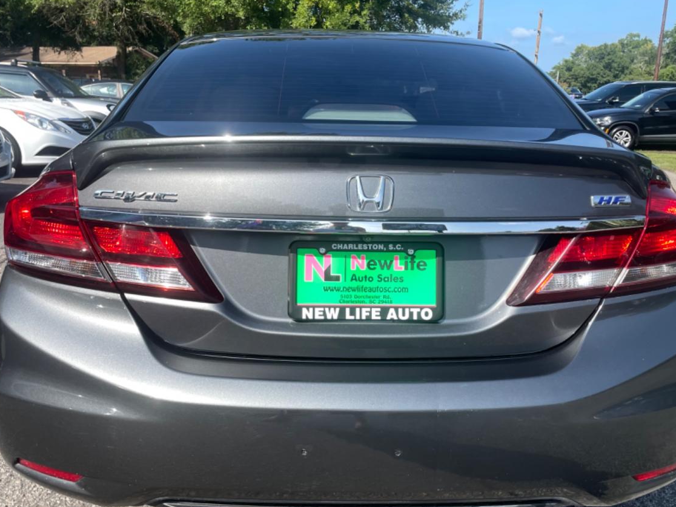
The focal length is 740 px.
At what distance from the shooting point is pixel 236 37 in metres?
3.18

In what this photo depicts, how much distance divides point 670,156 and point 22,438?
17800mm

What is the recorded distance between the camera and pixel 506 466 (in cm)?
187

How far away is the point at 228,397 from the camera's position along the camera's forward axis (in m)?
1.84

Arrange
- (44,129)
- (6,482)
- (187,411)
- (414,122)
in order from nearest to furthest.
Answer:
(187,411) → (414,122) → (6,482) → (44,129)

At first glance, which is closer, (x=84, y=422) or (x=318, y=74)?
(x=84, y=422)

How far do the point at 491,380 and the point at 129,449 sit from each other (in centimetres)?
94

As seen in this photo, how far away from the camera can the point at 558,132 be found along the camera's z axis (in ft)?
7.49

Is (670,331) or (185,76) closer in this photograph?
(670,331)

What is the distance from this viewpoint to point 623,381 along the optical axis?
1917 millimetres

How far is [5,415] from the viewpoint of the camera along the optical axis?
202 cm

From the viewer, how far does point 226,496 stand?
192 centimetres

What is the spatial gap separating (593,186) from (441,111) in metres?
0.67

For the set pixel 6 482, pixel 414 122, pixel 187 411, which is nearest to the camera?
pixel 187 411

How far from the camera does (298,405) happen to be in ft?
6.02

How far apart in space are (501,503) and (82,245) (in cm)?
131

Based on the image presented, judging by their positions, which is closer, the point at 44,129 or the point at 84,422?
the point at 84,422

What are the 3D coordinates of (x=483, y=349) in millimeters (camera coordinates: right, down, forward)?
(378, 251, 1922)

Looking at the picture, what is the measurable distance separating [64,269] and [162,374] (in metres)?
0.41

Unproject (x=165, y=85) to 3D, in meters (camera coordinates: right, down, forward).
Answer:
(-0.62, -0.60, 2.70)

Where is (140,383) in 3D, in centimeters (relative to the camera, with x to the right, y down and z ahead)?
(-50, 33, 187)

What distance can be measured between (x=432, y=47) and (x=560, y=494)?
1869mm

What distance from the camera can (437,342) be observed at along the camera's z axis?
75.4 inches
